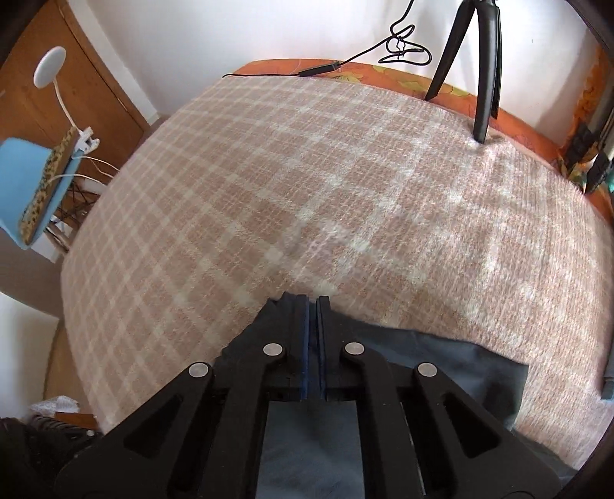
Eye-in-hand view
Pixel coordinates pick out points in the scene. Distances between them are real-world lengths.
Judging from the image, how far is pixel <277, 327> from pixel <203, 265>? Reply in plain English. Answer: approx 12.6 cm
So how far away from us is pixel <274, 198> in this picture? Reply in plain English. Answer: The depth is 20.0 cm.
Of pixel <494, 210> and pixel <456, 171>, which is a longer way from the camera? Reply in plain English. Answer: Looks like pixel <456, 171>.
